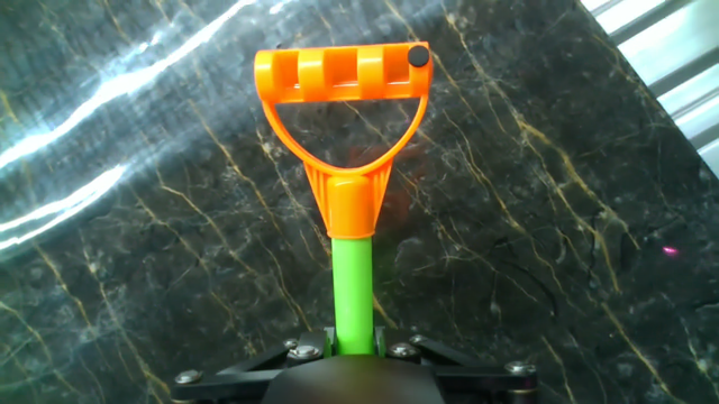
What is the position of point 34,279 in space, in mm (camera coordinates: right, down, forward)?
(-231, 58, 358)

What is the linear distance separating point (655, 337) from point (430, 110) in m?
0.19

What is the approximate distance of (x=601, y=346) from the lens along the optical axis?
30.5 cm

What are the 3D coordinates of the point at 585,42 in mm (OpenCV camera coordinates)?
(138, -97, 317)

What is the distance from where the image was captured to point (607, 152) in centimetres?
31.1

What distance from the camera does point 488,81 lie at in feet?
1.06

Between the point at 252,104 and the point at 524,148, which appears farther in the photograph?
the point at 252,104

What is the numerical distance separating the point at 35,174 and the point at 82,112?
5.6 cm

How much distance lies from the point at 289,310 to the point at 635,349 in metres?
0.21

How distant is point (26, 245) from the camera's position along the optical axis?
360 millimetres

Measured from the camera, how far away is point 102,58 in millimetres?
360

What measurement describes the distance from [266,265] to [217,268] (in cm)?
3.4

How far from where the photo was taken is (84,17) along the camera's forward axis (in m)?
0.36

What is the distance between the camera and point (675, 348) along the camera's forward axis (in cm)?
29.9

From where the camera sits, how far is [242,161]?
0.34 meters

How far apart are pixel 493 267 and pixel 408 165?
8.3 cm

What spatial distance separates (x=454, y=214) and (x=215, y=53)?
19.6 centimetres

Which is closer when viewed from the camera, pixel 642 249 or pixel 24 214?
pixel 642 249

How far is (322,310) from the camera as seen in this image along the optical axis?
329mm

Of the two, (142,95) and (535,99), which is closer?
(535,99)

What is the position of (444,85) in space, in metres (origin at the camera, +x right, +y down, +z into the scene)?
(0.052, -0.072, 0.327)
